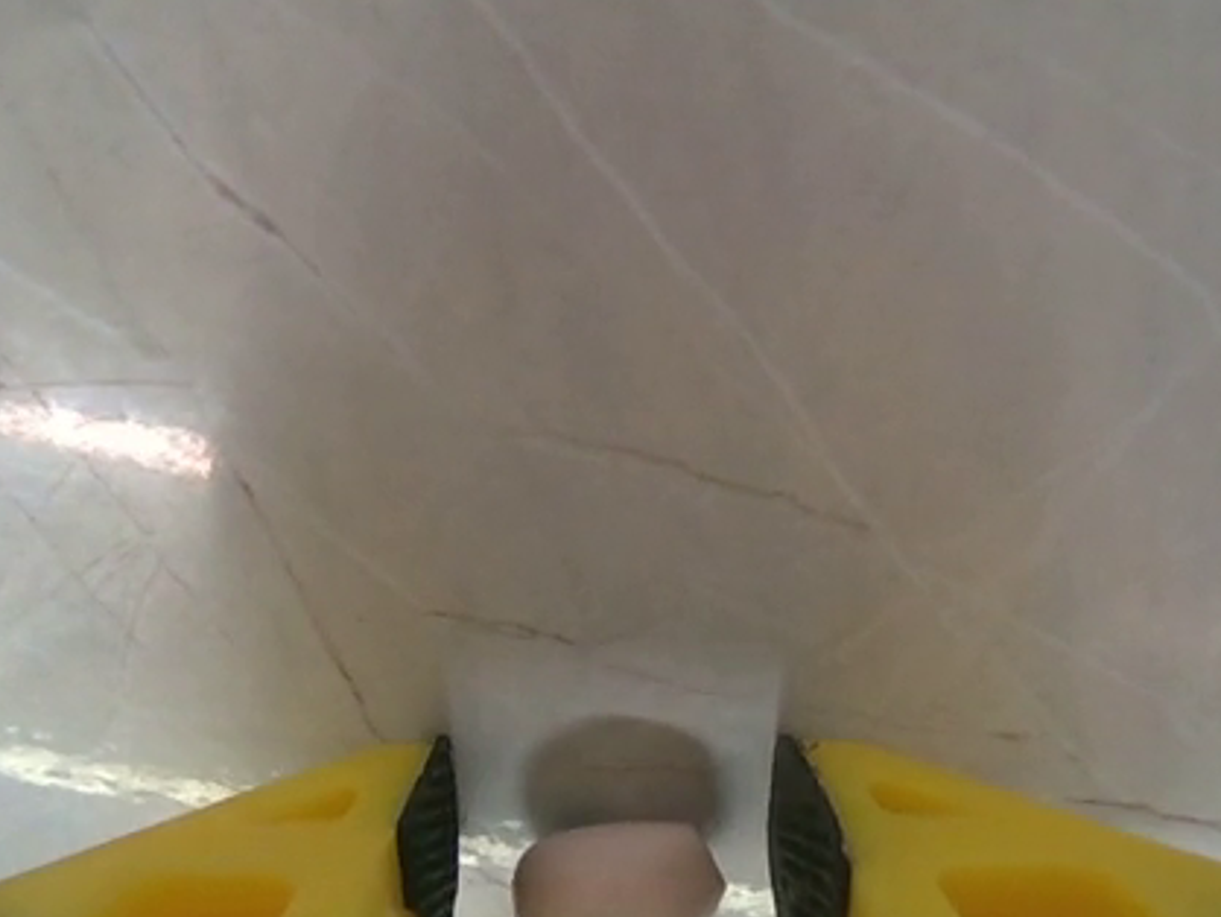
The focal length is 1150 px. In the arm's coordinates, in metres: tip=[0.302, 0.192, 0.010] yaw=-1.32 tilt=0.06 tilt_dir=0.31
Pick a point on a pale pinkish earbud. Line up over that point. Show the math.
Pale pinkish earbud: pixel (611, 898)
Spot straight below the gripper: (612, 801)
Error right in the picture: about 0.000 m
Error up in the picture: about -0.003 m
Picture right, in the arm's axes = (cos(yaw), sin(yaw)) = (cos(-1.32), sin(-1.32)) = (0.248, -0.969)
Picture up, in the arm's axes = (-sin(yaw), cos(yaw)) = (0.969, 0.248)
Move = error right * picture right + error up * picture up = 0.000 * (0.248, -0.969) + (-0.003) * (0.969, 0.248) = (-0.003, -0.001) m
Target = tip + move = (0.302, 0.192) + (-0.003, -0.001) = (0.299, 0.191) m
Length of the move = sqrt((-0.003)^2 + (-0.001)^2) = 0.003 m
Lined up already (within 0.02 m)? 0.003 < 0.02, so yes
